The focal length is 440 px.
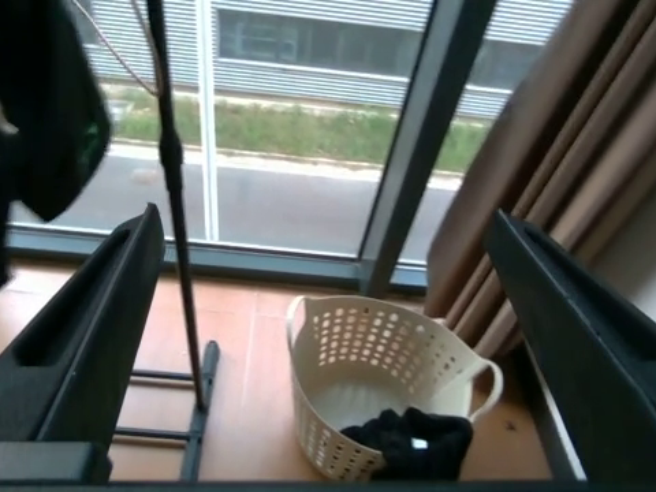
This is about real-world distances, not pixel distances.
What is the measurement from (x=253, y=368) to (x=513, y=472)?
2.664 feet

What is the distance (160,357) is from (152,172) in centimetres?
56.3

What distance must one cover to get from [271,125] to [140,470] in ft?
3.307

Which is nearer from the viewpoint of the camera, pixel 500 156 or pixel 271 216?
pixel 500 156

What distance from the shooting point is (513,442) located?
136.2cm

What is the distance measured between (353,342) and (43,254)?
1.003 metres

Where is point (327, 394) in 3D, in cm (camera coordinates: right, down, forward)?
(-0.4, 42.0, 124.1)

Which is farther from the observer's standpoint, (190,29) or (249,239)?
(249,239)

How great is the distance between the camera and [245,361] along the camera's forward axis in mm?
1281

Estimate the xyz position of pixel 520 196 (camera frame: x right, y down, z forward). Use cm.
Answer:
(46.3, -12.1, 110.0)

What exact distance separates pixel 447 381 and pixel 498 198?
0.477m

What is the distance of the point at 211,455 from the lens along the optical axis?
1128 mm

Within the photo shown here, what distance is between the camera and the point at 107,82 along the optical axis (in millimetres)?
1117

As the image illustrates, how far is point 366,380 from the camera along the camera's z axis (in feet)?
4.136

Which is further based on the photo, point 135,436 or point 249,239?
point 249,239

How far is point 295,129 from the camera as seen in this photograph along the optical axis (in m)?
1.324

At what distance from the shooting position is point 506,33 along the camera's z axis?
1.015 meters

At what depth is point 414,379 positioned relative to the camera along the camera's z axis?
1237 mm

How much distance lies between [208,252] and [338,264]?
0.460m

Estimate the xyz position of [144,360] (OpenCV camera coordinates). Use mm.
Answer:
(-524, 326, 1209)

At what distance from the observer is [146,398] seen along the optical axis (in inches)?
45.63
